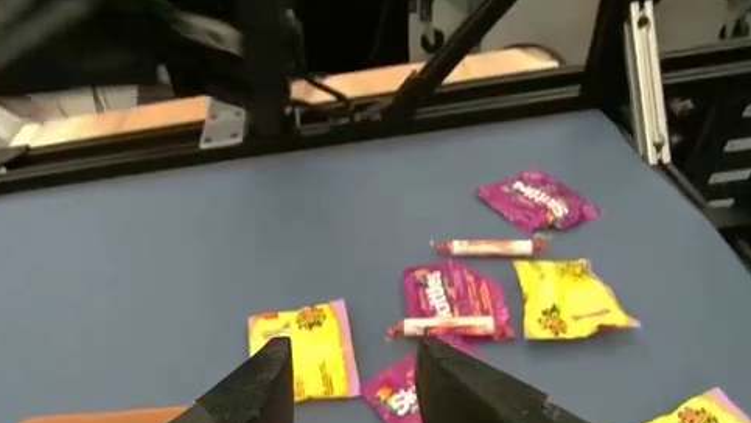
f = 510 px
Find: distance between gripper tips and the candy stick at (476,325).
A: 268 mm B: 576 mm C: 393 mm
A
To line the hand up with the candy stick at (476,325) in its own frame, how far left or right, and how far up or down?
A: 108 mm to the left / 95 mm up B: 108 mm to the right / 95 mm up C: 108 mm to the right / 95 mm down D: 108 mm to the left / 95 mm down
C
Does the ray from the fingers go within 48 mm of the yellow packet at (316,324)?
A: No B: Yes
A
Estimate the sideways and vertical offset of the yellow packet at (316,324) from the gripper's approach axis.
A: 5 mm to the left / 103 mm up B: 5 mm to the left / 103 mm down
B
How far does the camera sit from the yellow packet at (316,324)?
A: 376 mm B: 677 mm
A
